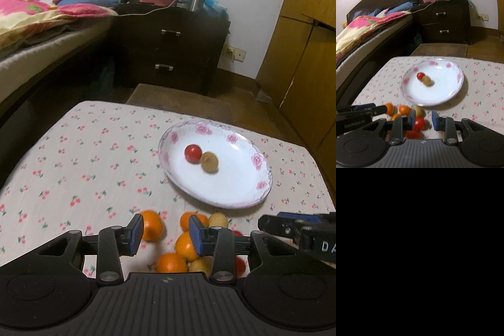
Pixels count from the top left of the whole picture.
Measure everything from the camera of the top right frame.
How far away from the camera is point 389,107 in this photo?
25.2 cm

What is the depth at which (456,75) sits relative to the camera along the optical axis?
270 mm

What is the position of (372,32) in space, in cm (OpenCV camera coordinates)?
(-29.9, -32.5, 49.0)

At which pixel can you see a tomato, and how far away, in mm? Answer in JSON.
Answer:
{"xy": [419, 122], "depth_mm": 202}

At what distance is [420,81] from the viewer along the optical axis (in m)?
0.31

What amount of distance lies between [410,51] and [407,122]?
85.8 cm

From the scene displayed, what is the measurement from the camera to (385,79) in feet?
1.26

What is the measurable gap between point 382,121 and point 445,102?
0.19 meters

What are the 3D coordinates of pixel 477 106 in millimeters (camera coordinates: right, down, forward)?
(144, 54, 206)

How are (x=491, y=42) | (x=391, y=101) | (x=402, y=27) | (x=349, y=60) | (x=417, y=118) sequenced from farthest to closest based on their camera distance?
(x=491, y=42)
(x=402, y=27)
(x=349, y=60)
(x=391, y=101)
(x=417, y=118)

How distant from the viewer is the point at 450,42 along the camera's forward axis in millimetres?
955

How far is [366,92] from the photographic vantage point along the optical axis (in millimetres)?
366

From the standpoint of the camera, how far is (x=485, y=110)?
0.19m

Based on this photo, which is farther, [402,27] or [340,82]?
[402,27]

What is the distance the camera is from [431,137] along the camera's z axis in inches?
7.60

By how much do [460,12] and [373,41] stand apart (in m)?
0.79

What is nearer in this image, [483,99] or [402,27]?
[483,99]

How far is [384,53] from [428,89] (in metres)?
0.43
